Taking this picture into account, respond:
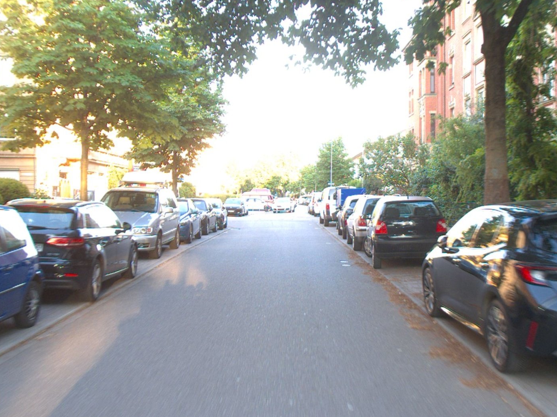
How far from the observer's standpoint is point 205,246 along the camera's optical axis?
20213 mm

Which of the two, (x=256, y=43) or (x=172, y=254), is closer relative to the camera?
(x=256, y=43)

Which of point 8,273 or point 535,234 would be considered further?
point 8,273

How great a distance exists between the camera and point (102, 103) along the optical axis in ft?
58.1

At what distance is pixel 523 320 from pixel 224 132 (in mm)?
28848

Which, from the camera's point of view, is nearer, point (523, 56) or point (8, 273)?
point (8, 273)

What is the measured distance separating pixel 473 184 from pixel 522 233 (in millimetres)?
17620

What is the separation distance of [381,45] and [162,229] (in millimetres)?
7019

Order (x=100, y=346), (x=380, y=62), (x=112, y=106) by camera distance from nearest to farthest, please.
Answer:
(x=100, y=346) → (x=380, y=62) → (x=112, y=106)

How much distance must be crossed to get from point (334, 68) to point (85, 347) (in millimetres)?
7779

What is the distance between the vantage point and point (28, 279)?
25.0ft

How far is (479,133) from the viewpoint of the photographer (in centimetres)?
1993

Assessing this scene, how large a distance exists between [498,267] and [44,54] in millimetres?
14210

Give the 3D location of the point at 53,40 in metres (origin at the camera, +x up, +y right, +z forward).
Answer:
(4.18, -5.86, 17.01)

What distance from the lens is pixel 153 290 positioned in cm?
1089

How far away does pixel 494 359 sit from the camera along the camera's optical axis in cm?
615

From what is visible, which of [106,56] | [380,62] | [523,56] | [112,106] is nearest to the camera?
[380,62]

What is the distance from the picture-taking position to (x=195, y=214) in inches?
879

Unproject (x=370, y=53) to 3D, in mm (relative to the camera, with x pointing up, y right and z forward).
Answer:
(3121, 1941, 13517)

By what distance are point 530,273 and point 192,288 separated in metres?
6.72

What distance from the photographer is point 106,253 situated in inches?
403

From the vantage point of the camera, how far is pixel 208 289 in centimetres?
1069

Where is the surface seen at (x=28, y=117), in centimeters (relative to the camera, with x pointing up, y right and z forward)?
(230, -660, 1728)
